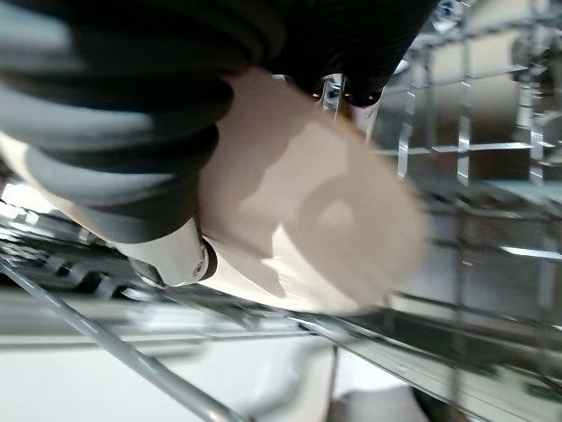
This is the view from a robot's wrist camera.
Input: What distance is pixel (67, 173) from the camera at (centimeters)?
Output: 5.8
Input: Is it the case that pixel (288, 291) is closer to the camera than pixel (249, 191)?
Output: No.
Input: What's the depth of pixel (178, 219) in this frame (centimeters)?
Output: 7.6
